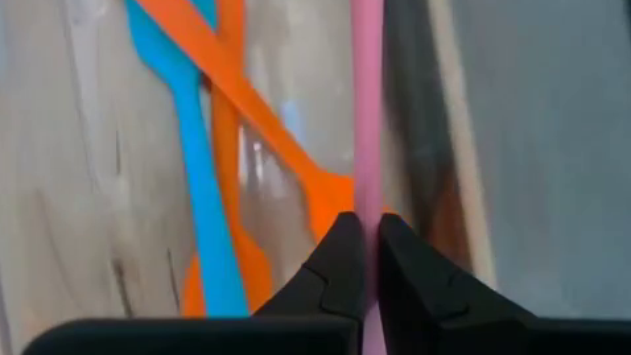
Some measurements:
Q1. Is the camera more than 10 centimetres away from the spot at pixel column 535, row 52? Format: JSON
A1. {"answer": true}

